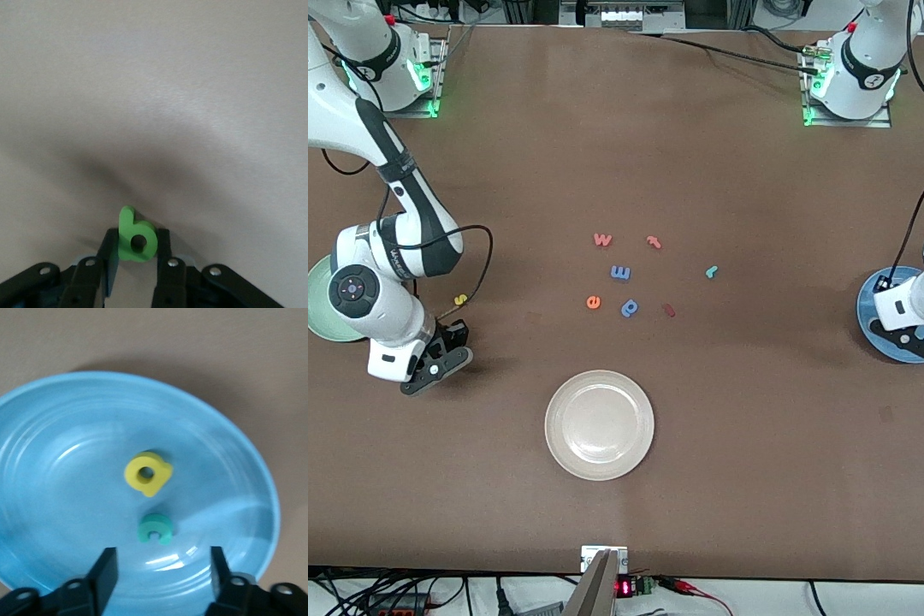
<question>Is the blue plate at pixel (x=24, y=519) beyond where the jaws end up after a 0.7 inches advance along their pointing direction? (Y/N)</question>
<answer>N</answer>
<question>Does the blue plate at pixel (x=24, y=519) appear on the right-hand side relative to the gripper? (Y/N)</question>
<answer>N</answer>
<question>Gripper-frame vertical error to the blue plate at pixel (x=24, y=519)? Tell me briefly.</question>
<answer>0.9 inches up relative to the gripper axis.</answer>
